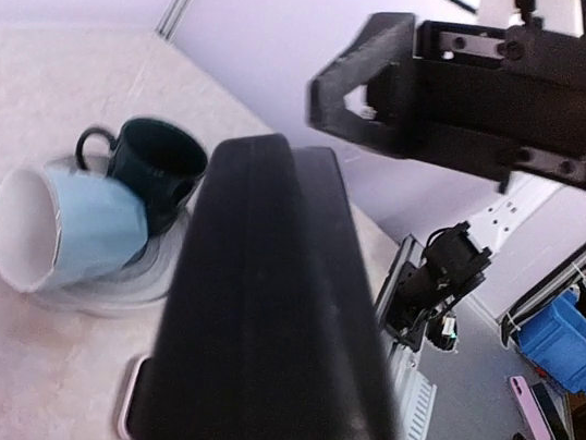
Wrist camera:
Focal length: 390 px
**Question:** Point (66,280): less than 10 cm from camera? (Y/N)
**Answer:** N

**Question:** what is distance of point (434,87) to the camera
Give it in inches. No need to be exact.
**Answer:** 6 in

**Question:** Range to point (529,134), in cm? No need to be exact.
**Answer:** 14 cm

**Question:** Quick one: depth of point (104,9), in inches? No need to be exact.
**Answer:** 25 in

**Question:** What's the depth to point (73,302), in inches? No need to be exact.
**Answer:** 10 in

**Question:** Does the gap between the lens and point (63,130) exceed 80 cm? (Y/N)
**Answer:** N

